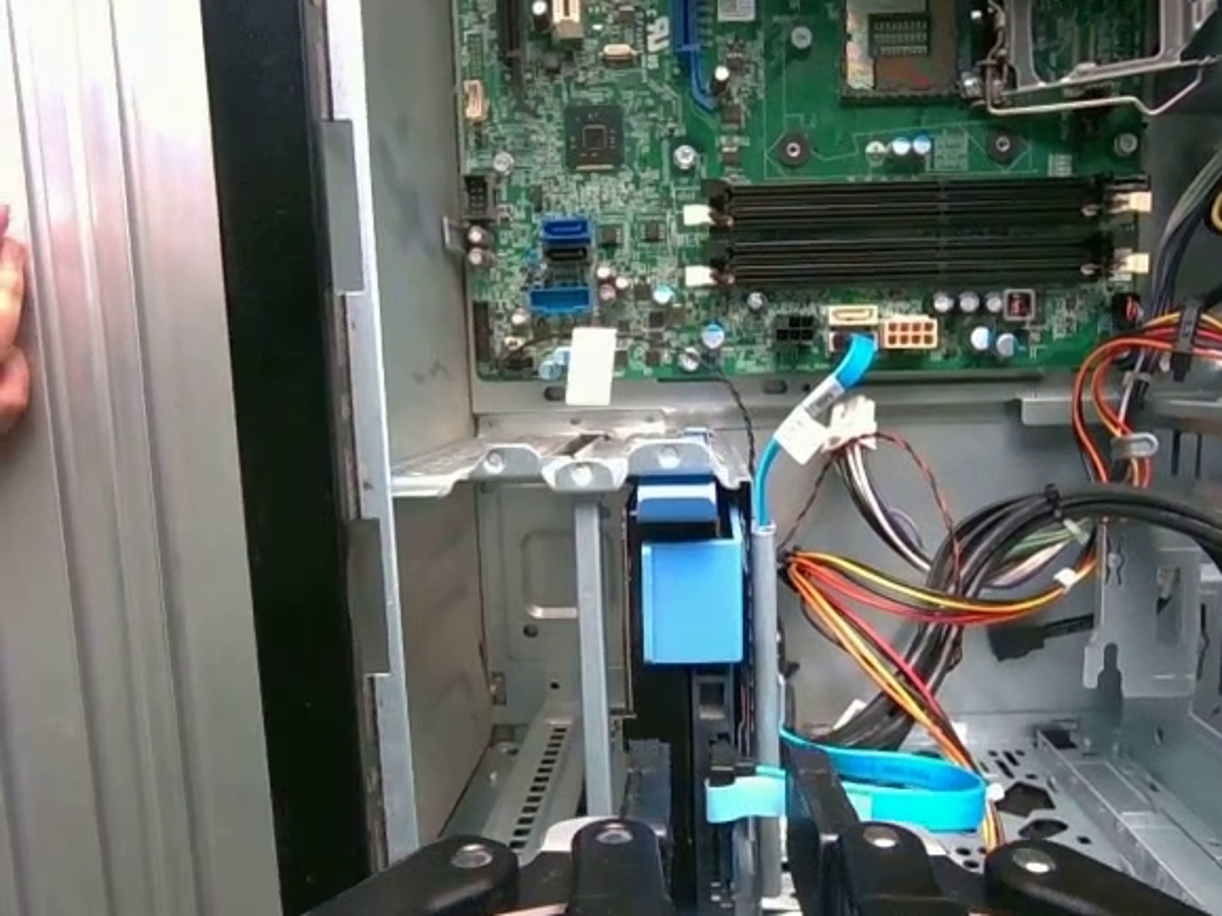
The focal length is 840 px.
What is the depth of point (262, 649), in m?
0.16
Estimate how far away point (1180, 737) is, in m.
0.28
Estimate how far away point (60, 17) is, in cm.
31.7
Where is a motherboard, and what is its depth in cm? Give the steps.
Position in the image: (739, 153)
Edges: (463, 161), (1138, 161)
Size in the image = 1138 - 463 = 675 px
True size ≈ 24.2 cm
Distance from the camera = focal length · true size / size in the image = 840 · 24.2 / 675 = 30.1 cm
